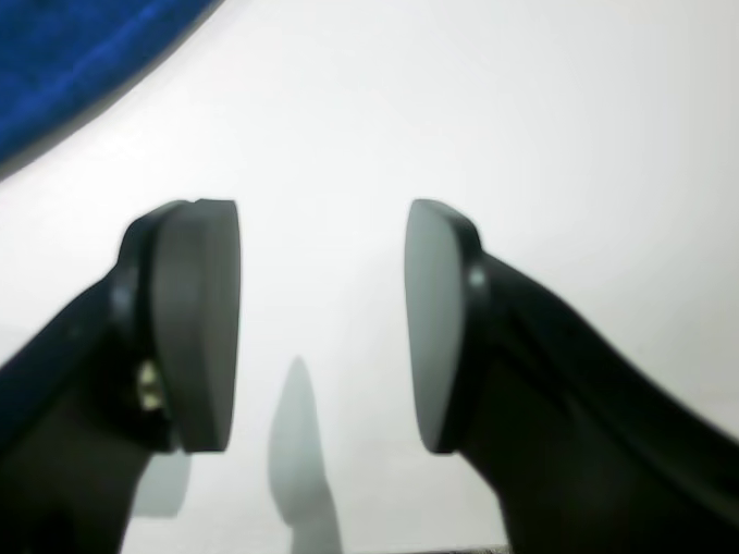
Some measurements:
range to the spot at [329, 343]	20.2cm
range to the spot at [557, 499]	7.1cm
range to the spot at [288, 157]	20.2cm
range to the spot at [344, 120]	21.1cm
